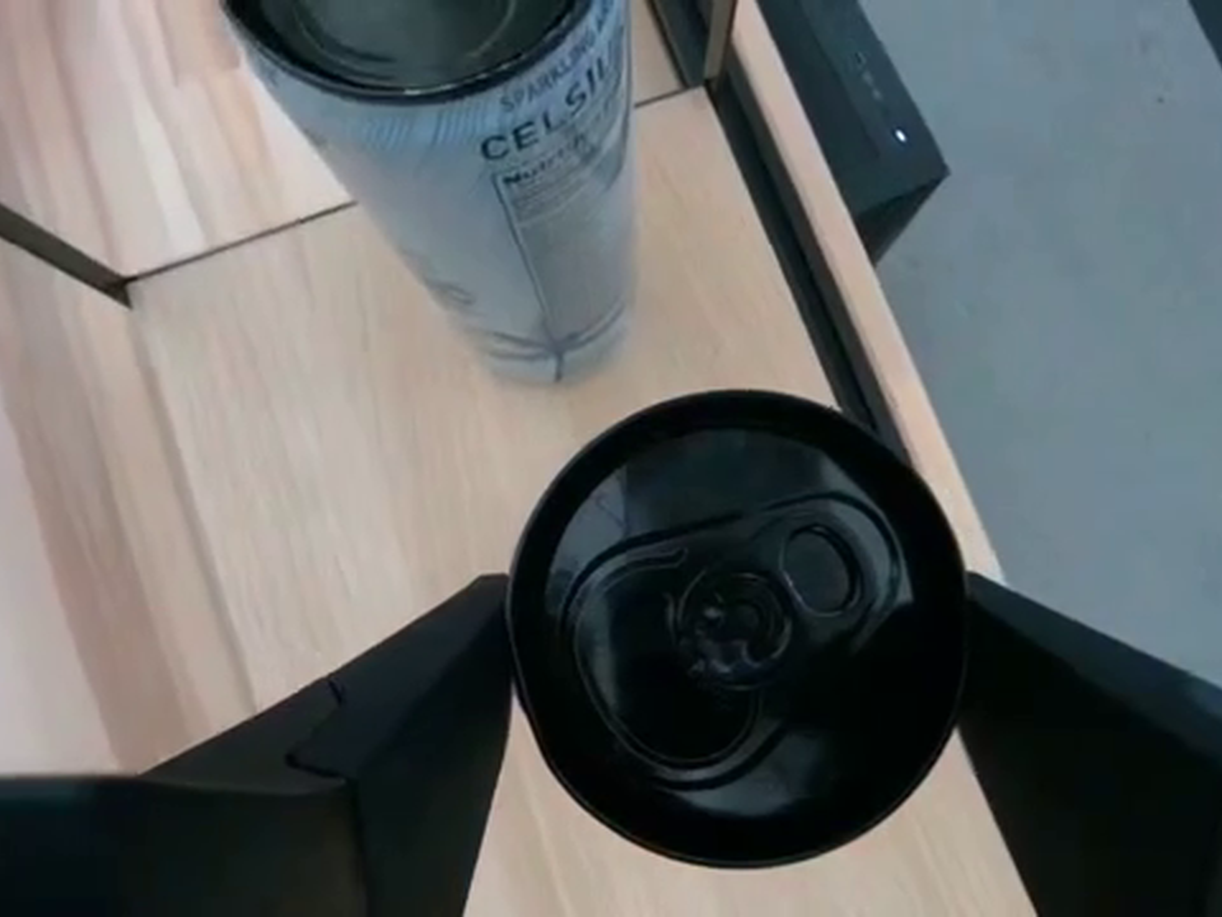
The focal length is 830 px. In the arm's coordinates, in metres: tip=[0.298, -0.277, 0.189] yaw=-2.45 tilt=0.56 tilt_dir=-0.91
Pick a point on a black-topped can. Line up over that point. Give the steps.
Black-topped can: pixel (739, 620)
Going straight down, the gripper lands at: (740, 603)
Gap right in the image ~ -0.002 m
Gap up in the image ~ -0.002 m
Image right, in the arm's axes = (cos(yaw), sin(yaw)) = (cos(-2.45), sin(-2.45)) = (-0.770, -0.638)
Image up, in the arm's axes = (-sin(yaw), cos(yaw)) = (0.638, -0.770)
Move = gap right * image right + gap up * image up = -0.002 * (-0.770, -0.638) + (-0.002) * (0.638, -0.770) = (0.000, 0.003) m
New position = tip + move = (0.298, -0.277) + (0.000, 0.003) = (0.298, -0.274) m
Length of the move = sqrt(0.000**2 + 0.003**2) = 0.003 m
Lined up already (within 0.02 m)? 0.003 < 0.02, so yes
